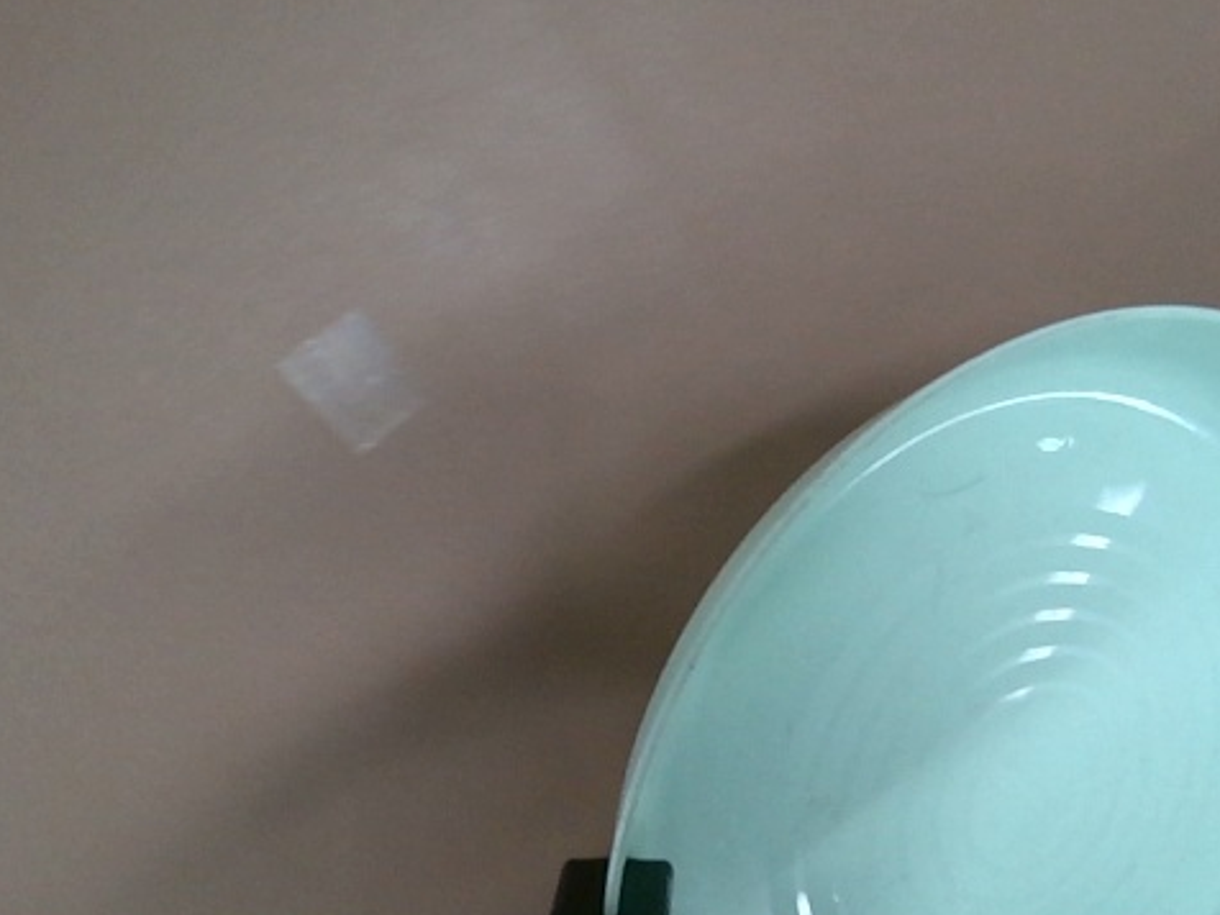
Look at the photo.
Say which is nearer to the lens: the small pale scrap or the green plate.
=> green plate
From this photo, how wide is the small pale scrap in m? Round it. Digits only.
=> 0.03
What's the distance between the green plate at (1039, 739) and the small pale scrap at (344, 372) in m? Round it. Digits only.
=> 0.18
